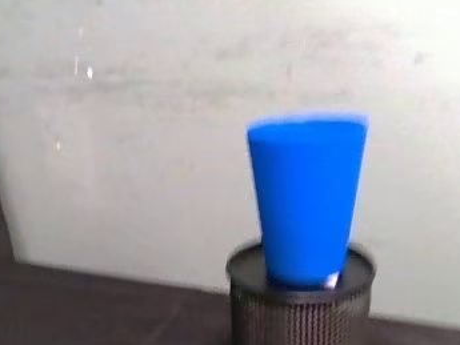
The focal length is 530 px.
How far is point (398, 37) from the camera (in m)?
0.58
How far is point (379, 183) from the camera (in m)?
0.65
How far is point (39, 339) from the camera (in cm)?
44.2
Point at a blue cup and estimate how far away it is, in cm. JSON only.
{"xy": [306, 156], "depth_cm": 25.6}
